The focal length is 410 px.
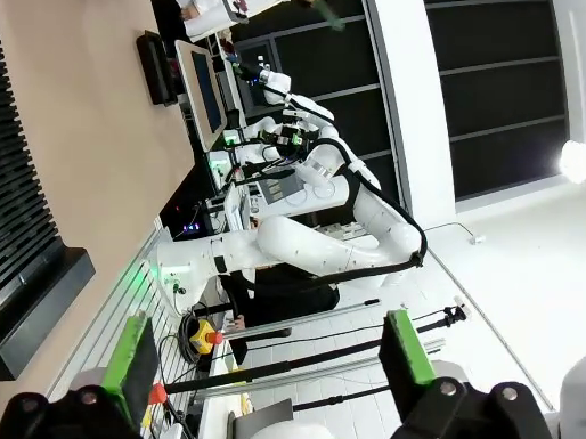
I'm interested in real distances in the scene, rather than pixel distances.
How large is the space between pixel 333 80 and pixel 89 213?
4.833 m

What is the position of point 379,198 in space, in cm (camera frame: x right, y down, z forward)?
(25.4, -5.9, 120.0)

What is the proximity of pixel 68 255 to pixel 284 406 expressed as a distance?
100.0 centimetres

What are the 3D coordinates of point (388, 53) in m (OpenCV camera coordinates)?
(1.139, -1.947, 4.517)

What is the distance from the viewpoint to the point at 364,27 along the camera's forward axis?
15.394 feet

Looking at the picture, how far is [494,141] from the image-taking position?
5.239m

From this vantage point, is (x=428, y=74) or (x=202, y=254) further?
(x=428, y=74)

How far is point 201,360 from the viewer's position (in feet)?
3.942

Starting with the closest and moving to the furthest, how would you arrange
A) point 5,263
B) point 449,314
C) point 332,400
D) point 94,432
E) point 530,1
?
point 94,432 < point 5,263 < point 449,314 < point 332,400 < point 530,1

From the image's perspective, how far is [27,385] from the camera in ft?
0.945

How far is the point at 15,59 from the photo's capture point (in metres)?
0.360

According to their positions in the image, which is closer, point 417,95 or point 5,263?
point 5,263

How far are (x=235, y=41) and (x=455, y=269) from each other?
3719mm

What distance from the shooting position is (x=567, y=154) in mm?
2799

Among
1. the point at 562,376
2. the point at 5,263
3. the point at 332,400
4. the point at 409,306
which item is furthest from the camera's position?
the point at 409,306

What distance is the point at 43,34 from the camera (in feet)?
1.404

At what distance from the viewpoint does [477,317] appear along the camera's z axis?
3.502 m

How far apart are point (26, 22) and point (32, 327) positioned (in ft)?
1.206

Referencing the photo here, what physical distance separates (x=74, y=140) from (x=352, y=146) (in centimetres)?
498.2

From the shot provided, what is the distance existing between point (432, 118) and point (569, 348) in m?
3.160

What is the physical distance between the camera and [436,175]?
16.761ft

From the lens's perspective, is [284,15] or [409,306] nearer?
[409,306]

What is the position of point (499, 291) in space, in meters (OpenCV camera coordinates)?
(2.070, 0.725, 3.746)
